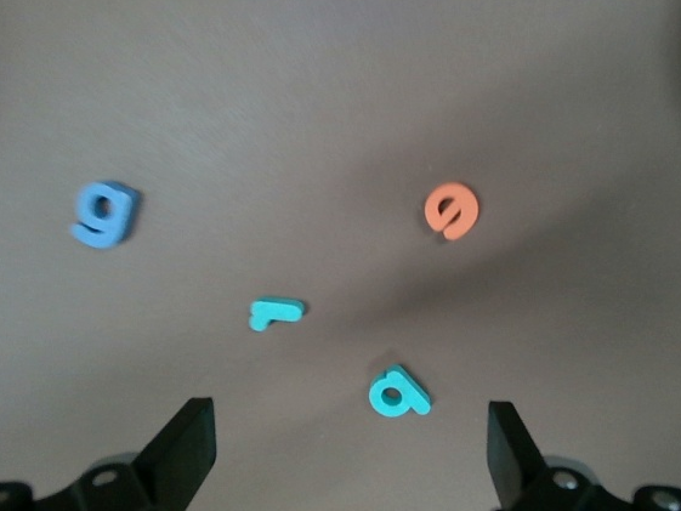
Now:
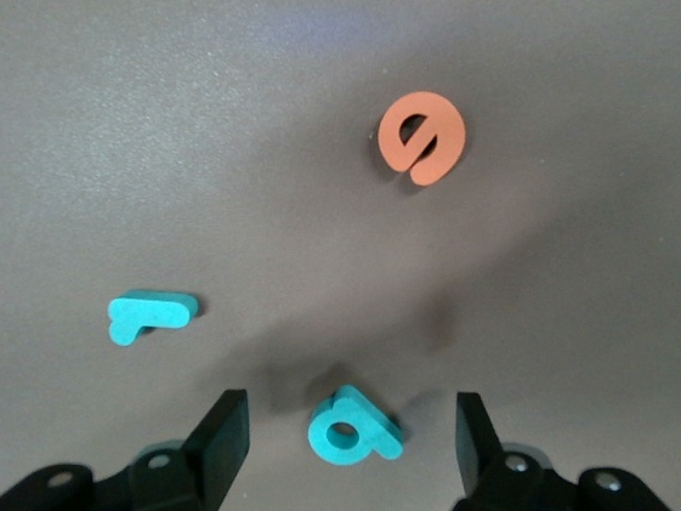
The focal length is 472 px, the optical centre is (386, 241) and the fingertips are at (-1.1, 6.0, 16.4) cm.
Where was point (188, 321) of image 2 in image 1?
[299, 317]
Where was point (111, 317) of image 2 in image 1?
[252, 312]
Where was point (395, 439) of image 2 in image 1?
[425, 401]
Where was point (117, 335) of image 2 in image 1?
[255, 324]
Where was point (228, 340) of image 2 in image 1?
[323, 330]
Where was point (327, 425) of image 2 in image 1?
[381, 389]
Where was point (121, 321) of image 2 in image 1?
[258, 315]
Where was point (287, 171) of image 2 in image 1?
[363, 225]
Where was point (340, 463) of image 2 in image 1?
[388, 415]
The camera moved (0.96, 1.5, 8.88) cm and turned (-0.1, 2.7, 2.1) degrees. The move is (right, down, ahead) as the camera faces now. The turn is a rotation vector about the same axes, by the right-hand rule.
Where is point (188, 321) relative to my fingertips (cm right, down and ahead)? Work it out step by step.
Match in image 1: (299, 317)
Lens distortion: small
Without the rotation = (299, 317) rotated by (0.1, -2.7, -2.1) degrees = (279, 320)
Disparity in x = 279 - 188 = 91 px
Pixels from centre = 279 - 386 = -107 px
Depth = (focal length · move right - pixels from centre · move ahead) / disparity = (472 · 0.96 - (-107) · 8.88) / 91 = (453.12 - (-950.16)) / 91 = 1403.28 / 91 = 15.4 cm
Right of the camera = (x - centre x) · depth / focal length = (188 - 386) · 15.4 / 472 = -6.5 cm
Down from the camera = (y - centre y) · depth / focal length = (321 - 241) · 15.4 / 472 = 2.6 cm
Offset = (right, down, depth) - fingertips = (-6.5, 2.6, 15.4) - (-1.1, 6.0, 16.4) = (-5.4, -3.4, -1.0) cm
Would the fingertips close on that exact spot? no
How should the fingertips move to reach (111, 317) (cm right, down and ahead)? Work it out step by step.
Match in image 1: (252, 312)
Lens distortion: small
Without the rotation = (252, 312) rotated by (0.1, -2.7, -2.1) degrees = (230, 318)
Disparity in x = 230 - 111 = 119 px
Pixels from centre = 230 - 386 = -156 px
Depth = (focal length · move right - pixels from centre · move ahead) / disparity = (472 · 0.96 - (-156) · 8.88) / 119 = (453.12 - (-1385.28)) / 119 = 1838.4 / 119 = 15.4 cm
Right of the camera ≈ -9.1 cm
Down from the camera ≈ 2.5 cm
Offset = (right, down, depth) - fingertips = (-9.1, 2.5, 15.4) - (-1.1, 6.0, 16.4) = (-8.0, -3.5, -1.0) cm
Would the fingertips close on that exact spot? no
